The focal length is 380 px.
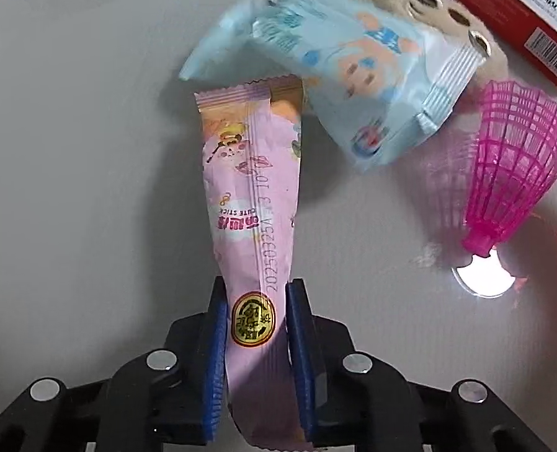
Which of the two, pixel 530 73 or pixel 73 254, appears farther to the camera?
pixel 530 73

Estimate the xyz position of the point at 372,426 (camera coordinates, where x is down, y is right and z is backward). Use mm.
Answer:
(36, 17, -60)

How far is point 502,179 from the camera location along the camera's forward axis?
0.136 meters

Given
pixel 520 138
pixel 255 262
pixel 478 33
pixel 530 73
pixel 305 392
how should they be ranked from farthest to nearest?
1. pixel 530 73
2. pixel 478 33
3. pixel 520 138
4. pixel 255 262
5. pixel 305 392

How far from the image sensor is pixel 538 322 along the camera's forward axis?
0.500 feet

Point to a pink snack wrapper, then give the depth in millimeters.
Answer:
(253, 201), 112 millimeters

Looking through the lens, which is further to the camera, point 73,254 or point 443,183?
point 443,183

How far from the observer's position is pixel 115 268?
0.475 ft

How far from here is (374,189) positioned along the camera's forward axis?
16.4cm

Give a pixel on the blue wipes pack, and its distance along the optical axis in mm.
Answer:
(352, 59), 124 mm

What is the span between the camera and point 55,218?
0.148 meters

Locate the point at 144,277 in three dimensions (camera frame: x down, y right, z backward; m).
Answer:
(0.021, -0.053, -0.145)

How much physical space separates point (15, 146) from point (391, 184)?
0.184 metres

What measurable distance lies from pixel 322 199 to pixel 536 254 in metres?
0.117

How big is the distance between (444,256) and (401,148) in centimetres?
5.6

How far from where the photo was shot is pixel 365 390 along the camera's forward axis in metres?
0.071

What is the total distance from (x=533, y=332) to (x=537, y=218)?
5.9cm

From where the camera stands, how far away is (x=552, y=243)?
0.165 m

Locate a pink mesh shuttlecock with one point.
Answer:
(513, 164)

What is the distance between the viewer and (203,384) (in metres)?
0.074
